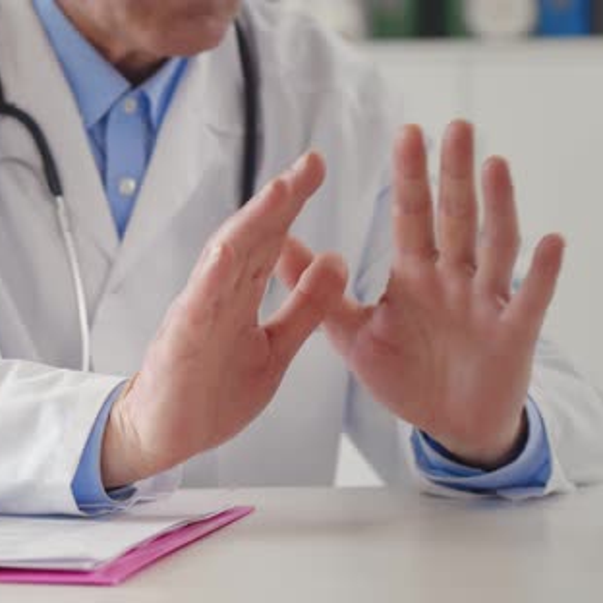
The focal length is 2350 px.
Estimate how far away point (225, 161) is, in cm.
193.8
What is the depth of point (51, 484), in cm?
142.7
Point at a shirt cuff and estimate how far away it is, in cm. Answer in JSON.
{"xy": [493, 480], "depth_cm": 157.9}
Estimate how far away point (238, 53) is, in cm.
199.8
